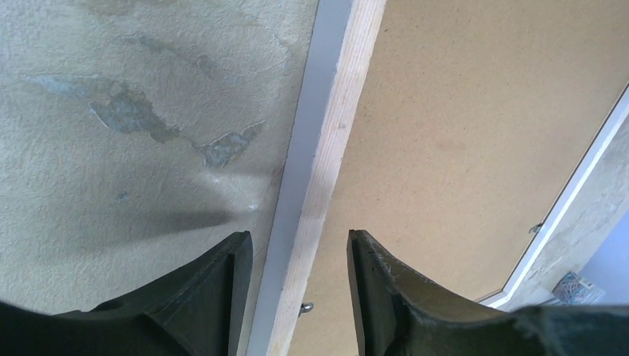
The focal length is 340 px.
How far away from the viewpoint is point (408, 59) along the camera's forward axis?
163 millimetres

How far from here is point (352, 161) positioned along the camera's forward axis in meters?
0.176

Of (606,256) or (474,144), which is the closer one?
(474,144)

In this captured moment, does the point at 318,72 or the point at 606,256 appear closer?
the point at 318,72

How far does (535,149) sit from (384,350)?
0.268 meters

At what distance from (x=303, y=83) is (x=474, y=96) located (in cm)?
11.9

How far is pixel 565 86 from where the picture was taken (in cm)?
25.6

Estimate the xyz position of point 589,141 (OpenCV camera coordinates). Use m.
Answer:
(0.273, -0.037, 0.335)

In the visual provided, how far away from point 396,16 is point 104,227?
14.5 centimetres

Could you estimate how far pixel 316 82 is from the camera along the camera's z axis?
0.443 feet

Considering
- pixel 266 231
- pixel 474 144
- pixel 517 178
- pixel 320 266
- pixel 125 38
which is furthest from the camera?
pixel 517 178

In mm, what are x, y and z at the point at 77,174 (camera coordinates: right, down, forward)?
(-79, -1, 114)

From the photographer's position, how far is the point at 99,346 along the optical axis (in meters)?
0.047

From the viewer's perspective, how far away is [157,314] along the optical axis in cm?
6.3

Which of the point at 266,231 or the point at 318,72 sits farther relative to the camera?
the point at 266,231

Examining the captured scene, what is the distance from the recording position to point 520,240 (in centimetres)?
37.3

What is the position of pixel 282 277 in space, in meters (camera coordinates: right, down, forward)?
(-0.016, 0.050, 0.173)

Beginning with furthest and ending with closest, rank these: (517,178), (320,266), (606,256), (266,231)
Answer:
1. (606,256)
2. (517,178)
3. (320,266)
4. (266,231)

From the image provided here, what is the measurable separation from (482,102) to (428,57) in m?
0.065

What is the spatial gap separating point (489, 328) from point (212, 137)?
0.115 metres

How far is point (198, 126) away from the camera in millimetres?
128

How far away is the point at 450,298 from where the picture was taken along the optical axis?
7.7 centimetres

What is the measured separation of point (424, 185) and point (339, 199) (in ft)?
0.227
